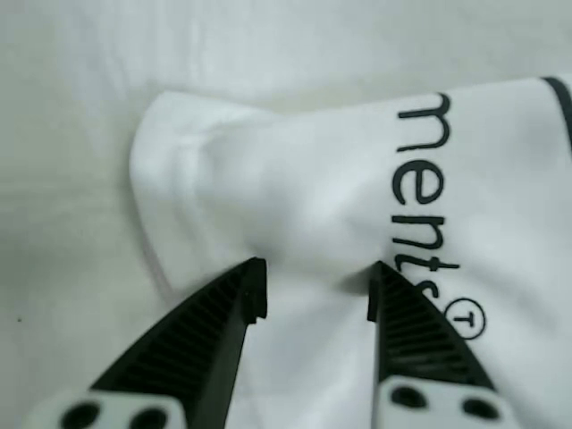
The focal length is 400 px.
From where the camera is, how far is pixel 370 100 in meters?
0.117

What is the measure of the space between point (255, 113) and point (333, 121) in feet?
0.076

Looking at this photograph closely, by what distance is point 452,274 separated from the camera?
0.447 feet

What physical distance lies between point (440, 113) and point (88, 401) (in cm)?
11.4

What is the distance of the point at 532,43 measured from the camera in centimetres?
11.1

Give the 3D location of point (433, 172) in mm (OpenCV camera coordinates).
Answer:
(43, -13, 119)

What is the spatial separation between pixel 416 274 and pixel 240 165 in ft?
0.229

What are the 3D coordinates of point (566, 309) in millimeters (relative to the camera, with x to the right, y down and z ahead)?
(94, 31, 135)

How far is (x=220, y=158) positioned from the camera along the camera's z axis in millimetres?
122

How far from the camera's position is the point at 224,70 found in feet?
0.378

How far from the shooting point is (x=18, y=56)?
11.6 cm

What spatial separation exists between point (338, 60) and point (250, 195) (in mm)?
48

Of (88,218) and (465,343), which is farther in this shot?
(88,218)

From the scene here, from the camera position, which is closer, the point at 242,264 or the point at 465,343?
the point at 465,343

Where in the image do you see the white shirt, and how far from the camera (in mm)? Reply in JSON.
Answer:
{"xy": [295, 188], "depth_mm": 125}

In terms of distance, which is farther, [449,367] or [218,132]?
[218,132]

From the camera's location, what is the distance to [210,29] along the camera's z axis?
0.371 ft

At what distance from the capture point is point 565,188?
0.416ft
